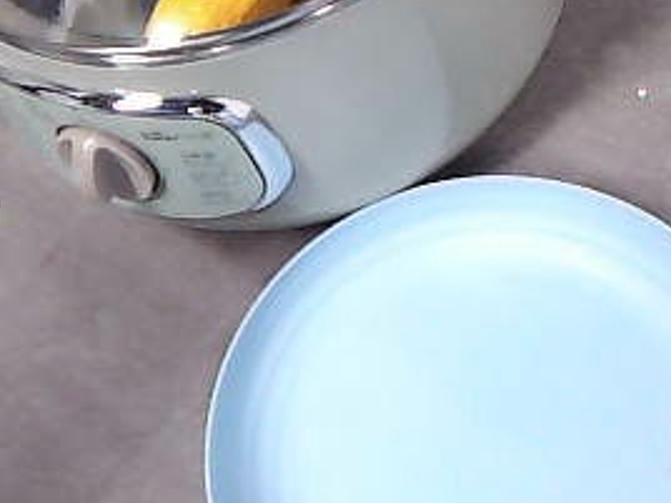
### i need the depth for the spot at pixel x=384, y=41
Close to 36.6 cm.

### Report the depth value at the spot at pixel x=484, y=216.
That's 43.6 cm.

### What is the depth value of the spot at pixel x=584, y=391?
About 40.7 cm from the camera.

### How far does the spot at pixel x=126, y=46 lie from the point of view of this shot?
Estimated at 35.8 cm.

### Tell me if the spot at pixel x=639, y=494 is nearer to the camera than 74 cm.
yes

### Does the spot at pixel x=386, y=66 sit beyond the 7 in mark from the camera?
yes

